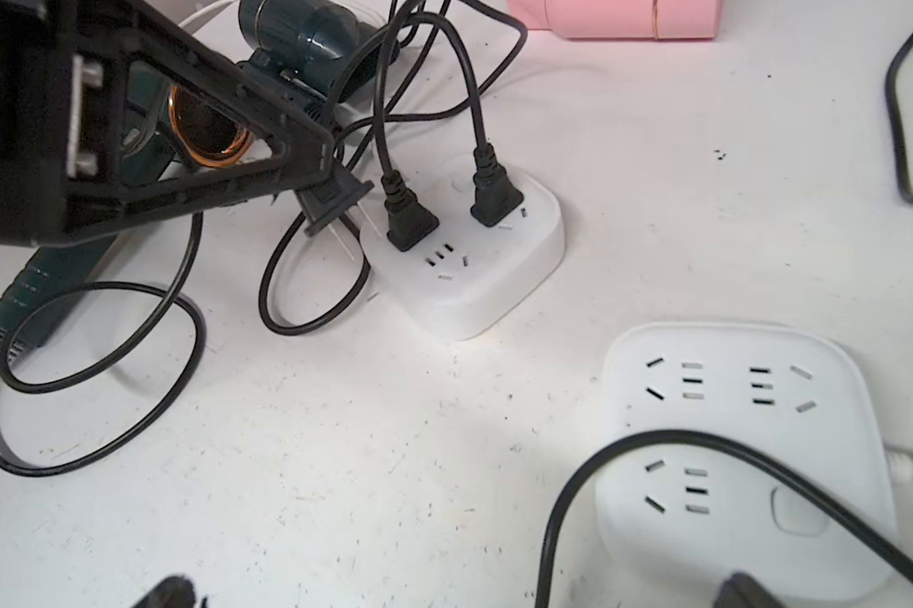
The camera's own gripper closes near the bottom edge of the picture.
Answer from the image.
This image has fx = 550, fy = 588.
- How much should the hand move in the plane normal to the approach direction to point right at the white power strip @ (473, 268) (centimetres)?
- 0.7 cm right; 3.0 cm down
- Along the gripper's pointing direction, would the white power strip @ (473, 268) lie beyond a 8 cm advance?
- yes
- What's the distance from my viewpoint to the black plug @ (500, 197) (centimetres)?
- roughly 29.2 cm
